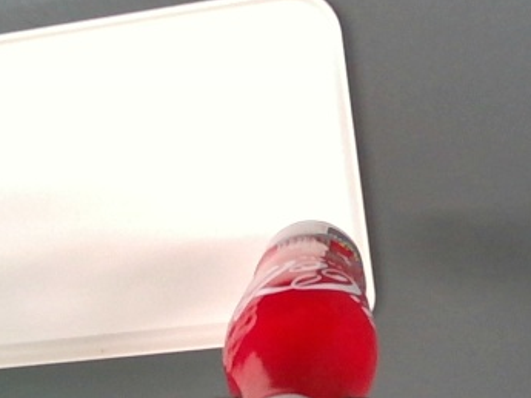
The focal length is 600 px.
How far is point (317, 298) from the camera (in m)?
0.193
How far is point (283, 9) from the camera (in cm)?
42.0
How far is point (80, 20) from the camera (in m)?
0.429
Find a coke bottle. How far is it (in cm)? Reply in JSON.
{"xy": [300, 338], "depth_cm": 17.8}
